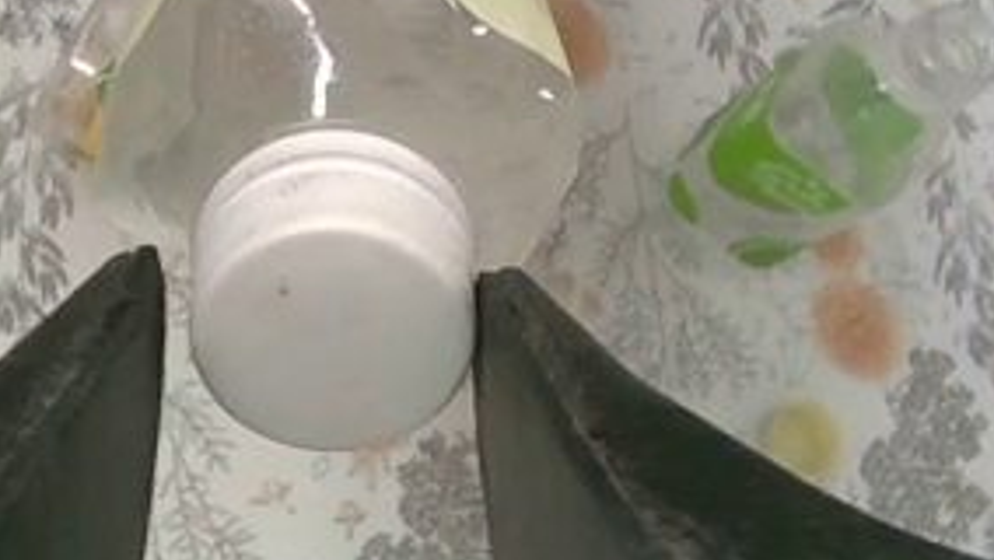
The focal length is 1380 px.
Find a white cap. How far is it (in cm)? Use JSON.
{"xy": [327, 302], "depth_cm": 14.3}
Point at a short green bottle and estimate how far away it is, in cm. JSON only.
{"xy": [799, 141], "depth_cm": 47.6}
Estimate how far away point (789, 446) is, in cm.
54.2
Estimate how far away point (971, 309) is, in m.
0.593
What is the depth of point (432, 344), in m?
0.145
